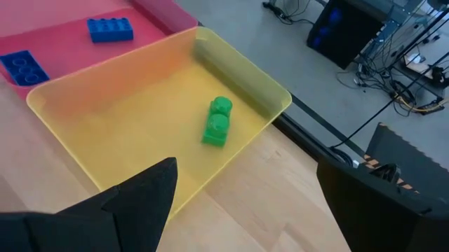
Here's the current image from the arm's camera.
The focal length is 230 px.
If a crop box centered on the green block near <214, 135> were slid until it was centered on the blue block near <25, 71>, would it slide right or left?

left

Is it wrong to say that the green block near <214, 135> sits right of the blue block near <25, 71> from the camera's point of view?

no

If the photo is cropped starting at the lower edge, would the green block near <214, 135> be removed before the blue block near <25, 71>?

yes

